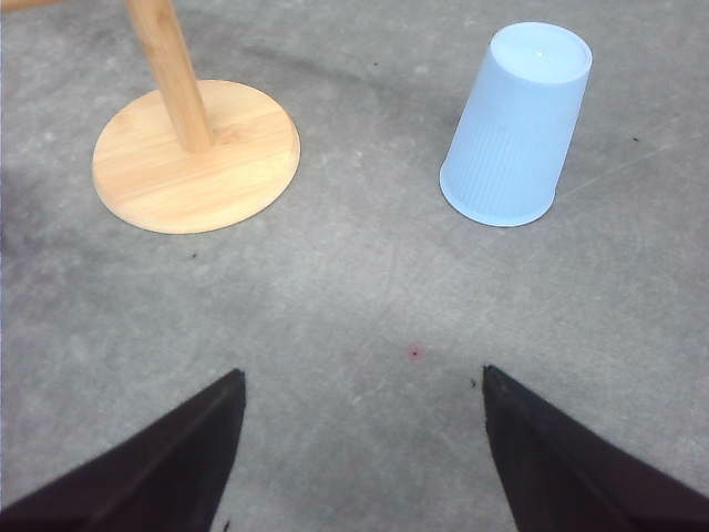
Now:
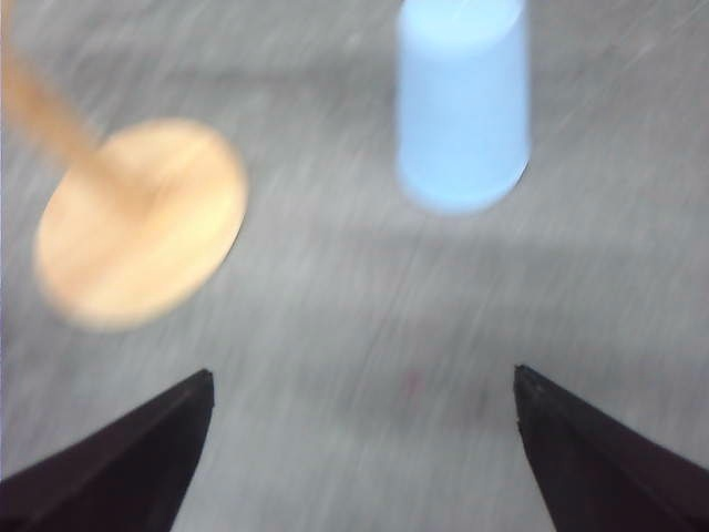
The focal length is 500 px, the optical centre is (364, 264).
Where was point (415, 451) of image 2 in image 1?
[402, 413]
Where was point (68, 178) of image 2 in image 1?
[141, 100]
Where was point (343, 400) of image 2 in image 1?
[346, 354]
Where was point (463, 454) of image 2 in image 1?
[445, 426]
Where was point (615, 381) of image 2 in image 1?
[590, 398]
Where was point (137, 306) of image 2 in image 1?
[175, 225]
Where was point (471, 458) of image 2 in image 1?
[451, 431]
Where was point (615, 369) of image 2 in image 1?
[592, 388]
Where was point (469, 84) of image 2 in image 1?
[533, 112]
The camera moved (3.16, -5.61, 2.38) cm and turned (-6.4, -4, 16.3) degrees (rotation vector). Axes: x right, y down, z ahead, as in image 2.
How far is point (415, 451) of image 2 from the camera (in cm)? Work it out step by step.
Same point in image 1: (402, 413)
Lens distortion: small
Without the rotation = (402, 413) rotated by (6.4, 4, -16.3) degrees = (468, 335)
Disparity in y = 335 - 451 = -116 px
Pixels from centre = 335 - 264 = 71 px
Depth = (focal length * move down - pixels from centre * move ahead) / disparity = (500 * (-5.61) - 71 * 2.38) / (-116) = (-2805 - 168.98) / (-116) = -2973.98 / (-116) = 25.6 cm
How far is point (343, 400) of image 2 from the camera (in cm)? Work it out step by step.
Same point in image 1: (346, 354)
Lens distortion: small
Without the rotation = (346, 354) rotated by (6.4, 4, -16.3) degrees = (398, 295)
Disparity in y = 295 - 400 = -105 px
Pixels from centre = 295 - 264 = 31 px
Depth = (focal length * move down - pixels from centre * move ahead) / disparity = (500 * (-5.61) - 31 * 2.38) / (-105) = (-2805 - 73.78) / (-105) = -2878.78 / (-105) = 27.4 cm
